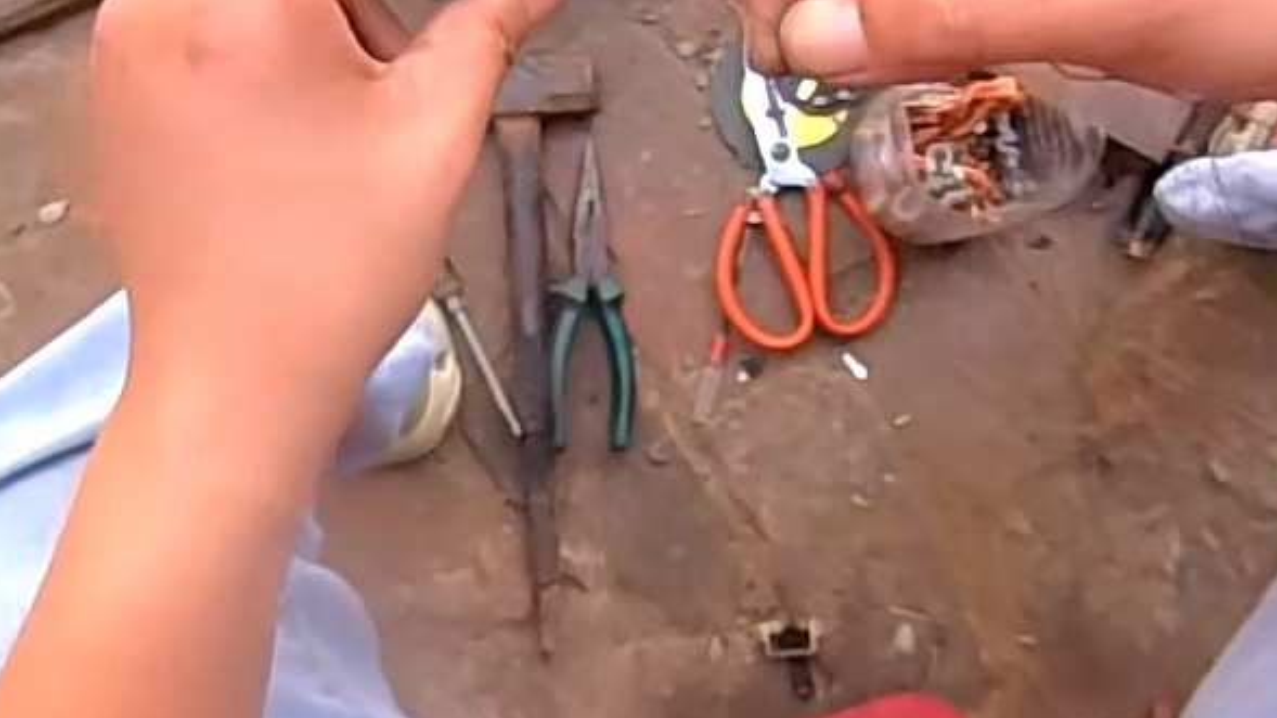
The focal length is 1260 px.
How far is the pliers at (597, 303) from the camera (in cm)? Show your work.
Edge pixels: (587, 134), (625, 452)
Physical size across the line of sight ≈ 19.7 cm
Apparent size = √((625 - 587)² + (452 - 134)²) = 320 px
Distance = focal length · physical size / apparent size = 1260 · 19.7 / 320 = 77.6 cm
